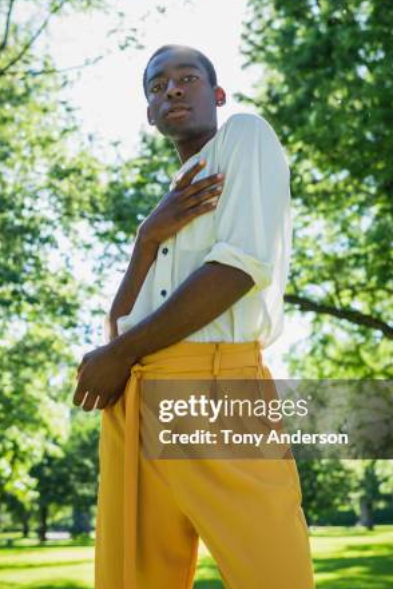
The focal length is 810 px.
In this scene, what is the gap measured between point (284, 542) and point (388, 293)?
1773 cm

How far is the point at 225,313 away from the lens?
85.9 inches

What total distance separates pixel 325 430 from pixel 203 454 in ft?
8.23

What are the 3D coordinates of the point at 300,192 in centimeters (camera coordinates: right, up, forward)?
(207, 203, 1622)

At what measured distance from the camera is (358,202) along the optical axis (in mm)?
15551

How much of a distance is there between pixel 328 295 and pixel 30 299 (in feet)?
23.0

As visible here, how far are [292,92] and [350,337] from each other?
7513 millimetres

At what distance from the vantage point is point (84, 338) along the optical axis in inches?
699

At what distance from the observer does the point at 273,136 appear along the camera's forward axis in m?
2.30

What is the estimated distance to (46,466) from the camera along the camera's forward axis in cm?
4825

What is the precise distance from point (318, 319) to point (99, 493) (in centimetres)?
1774

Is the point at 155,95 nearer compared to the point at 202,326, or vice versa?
the point at 202,326

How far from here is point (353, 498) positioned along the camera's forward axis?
5802 centimetres

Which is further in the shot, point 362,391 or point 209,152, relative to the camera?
point 362,391

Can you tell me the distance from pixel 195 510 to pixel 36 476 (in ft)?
161

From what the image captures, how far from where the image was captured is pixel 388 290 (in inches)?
738

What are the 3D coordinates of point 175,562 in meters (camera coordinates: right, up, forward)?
(-0.05, -0.71, 2.15)

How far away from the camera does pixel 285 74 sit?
15.1 m

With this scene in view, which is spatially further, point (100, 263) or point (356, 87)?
point (100, 263)

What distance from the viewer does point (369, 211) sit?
17.1 meters

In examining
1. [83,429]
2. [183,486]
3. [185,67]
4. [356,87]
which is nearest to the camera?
[183,486]

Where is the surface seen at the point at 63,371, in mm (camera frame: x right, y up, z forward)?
(-3368, -1962, 20648)

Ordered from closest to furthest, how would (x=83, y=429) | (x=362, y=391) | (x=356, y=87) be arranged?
(x=356, y=87), (x=362, y=391), (x=83, y=429)
